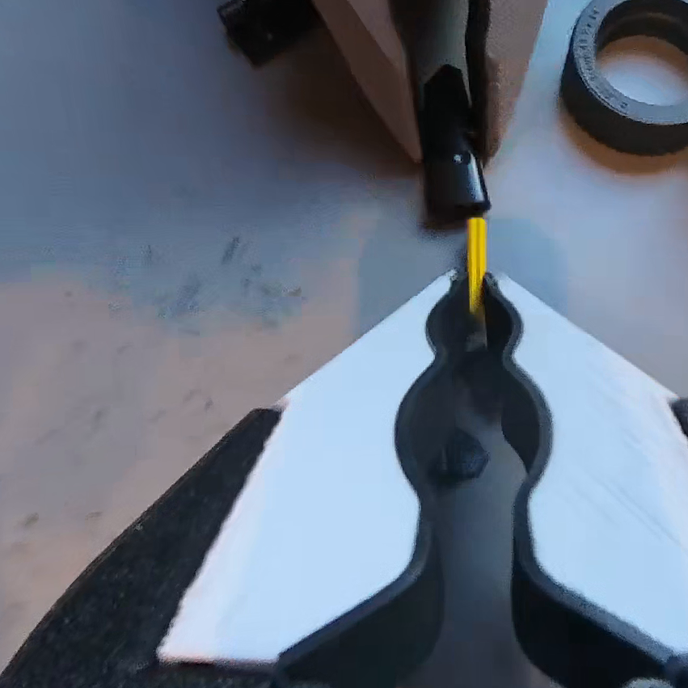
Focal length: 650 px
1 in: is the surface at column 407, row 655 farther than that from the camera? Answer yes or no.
yes
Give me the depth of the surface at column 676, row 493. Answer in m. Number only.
0.075
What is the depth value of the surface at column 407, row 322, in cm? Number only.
11.6
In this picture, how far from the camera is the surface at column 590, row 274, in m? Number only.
0.150
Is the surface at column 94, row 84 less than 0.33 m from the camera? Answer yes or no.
yes
